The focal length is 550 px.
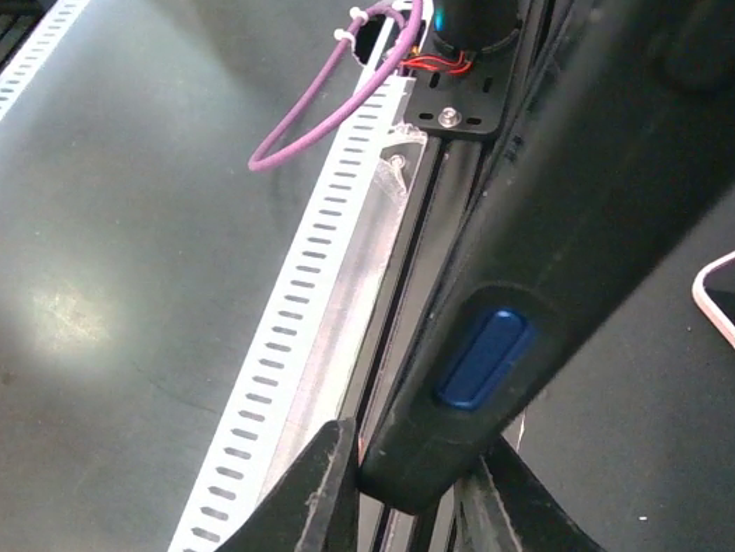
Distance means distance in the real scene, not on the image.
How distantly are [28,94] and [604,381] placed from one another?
1.853ft

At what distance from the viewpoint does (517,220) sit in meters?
0.043

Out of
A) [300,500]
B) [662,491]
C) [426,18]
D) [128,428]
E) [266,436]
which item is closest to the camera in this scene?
[300,500]

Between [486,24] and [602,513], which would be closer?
[602,513]

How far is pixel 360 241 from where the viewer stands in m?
0.372

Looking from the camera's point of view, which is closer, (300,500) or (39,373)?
(300,500)

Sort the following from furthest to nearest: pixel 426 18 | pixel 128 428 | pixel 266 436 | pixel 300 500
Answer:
pixel 426 18 > pixel 128 428 > pixel 266 436 > pixel 300 500

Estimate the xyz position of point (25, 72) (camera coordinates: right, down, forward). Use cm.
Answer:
(-34.2, -20.4, 55.1)

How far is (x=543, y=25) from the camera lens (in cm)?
42.0

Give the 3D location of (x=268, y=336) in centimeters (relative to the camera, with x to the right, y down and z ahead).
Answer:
(-6.3, 3.9, 35.7)

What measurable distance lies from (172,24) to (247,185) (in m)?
0.231

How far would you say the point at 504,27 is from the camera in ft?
1.268

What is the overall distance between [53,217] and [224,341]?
0.664 ft

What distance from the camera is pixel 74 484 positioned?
34.3 cm

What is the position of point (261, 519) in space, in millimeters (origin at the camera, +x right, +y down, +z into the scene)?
(-12, 27, 62)

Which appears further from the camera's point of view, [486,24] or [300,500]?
[486,24]

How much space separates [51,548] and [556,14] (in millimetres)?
507

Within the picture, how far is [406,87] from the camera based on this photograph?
1.393ft

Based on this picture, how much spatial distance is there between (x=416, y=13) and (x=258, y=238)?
18.3cm

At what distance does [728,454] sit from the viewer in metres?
0.266

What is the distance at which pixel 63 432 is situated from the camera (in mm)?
361

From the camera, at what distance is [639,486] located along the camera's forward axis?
27.0cm

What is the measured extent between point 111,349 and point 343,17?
33.2cm
